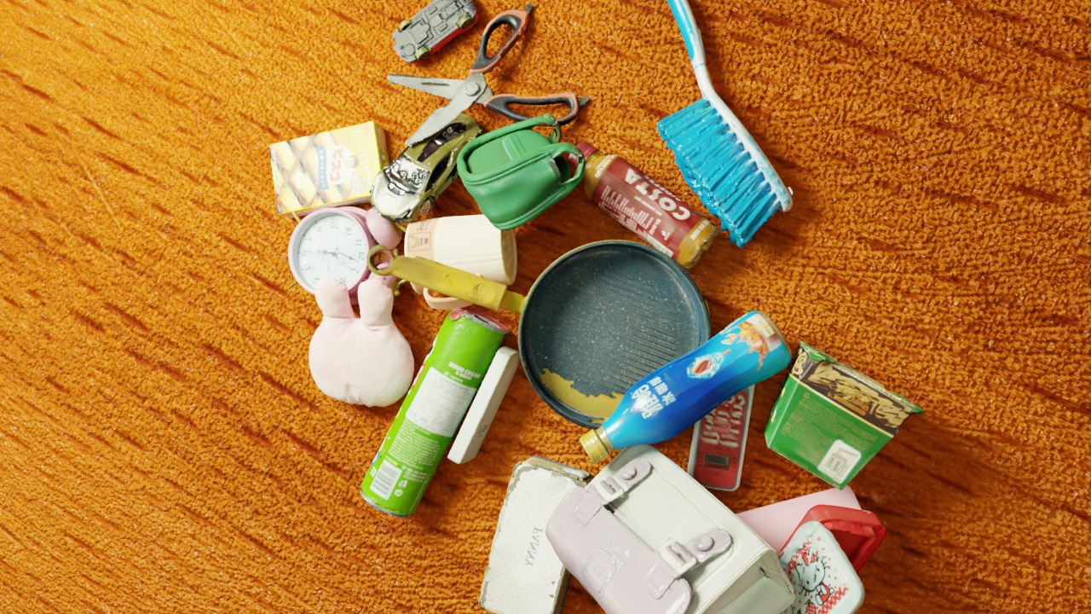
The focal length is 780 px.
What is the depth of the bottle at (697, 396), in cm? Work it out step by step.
Edges: (585, 452), (780, 331)
Real size across the line of sight ≈ 22.4 cm
Apparent size = √((780 - 585)² + (452 - 331)²) = 229 px
Distance from the camera = focal length · real size / apparent size = 780 · 22.4 / 229 = 76.3 cm
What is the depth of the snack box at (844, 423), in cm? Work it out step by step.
Edges: (802, 341), (922, 413)
Real size across the line of sight ≈ 13.4 cm
Apparent size = √((922 - 802)² + (413 - 341)²) = 140 px
Distance from the camera = focal length · real size / apparent size = 780 · 13.4 / 140 = 74.7 cm
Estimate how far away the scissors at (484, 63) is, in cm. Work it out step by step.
Edges: (390, 81), (530, 5)
Real size across the line of sight ≈ 17.7 cm
Apparent size = √((530 - 390)² + (81 - 5)²) = 159 px
Distance from the camera = focal length · real size / apparent size = 780 · 17.7 / 159 = 86.8 cm
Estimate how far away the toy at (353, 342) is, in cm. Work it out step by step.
Edges: (372, 274), (372, 406)
Real size across the line of sight ≈ 14.8 cm
Apparent size = 406 - 274 = 132 px
Distance from the camera = focal length · real size / apparent size = 780 · 14.8 / 132 = 87.5 cm
